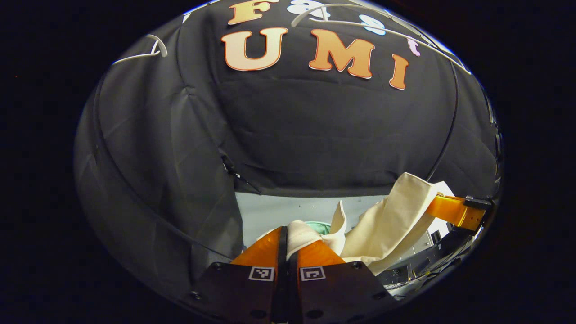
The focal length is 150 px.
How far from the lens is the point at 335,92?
0.646 m

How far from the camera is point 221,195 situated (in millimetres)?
896

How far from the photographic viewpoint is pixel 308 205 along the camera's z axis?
117.0 centimetres

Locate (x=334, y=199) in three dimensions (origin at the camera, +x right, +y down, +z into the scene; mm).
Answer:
(415, 359, 1222)

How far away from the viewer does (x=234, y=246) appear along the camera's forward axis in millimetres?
811

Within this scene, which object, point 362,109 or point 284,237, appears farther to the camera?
point 362,109

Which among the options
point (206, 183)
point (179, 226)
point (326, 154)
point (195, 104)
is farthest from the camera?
point (326, 154)

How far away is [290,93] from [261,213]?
1003mm

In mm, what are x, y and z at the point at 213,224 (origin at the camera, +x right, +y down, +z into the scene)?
(-479, 437, 764)

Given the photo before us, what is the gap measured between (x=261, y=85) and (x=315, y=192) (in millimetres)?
1022

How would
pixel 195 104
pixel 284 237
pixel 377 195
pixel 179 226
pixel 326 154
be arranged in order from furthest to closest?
pixel 377 195
pixel 326 154
pixel 195 104
pixel 179 226
pixel 284 237

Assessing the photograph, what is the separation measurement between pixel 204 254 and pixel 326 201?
1.077m

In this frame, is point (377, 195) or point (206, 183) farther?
point (377, 195)

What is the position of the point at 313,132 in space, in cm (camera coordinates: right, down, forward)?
(15.2, -21.7, 82.5)

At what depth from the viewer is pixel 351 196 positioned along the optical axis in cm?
123.6

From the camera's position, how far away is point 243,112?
75.2cm

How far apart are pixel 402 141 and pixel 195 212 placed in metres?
1.537

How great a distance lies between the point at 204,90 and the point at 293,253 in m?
0.931

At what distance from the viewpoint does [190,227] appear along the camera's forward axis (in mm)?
590

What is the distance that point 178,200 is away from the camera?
553 millimetres

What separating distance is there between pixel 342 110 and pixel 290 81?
34.3 cm

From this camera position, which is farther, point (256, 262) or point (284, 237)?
point (284, 237)

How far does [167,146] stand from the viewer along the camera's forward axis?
0.496 metres
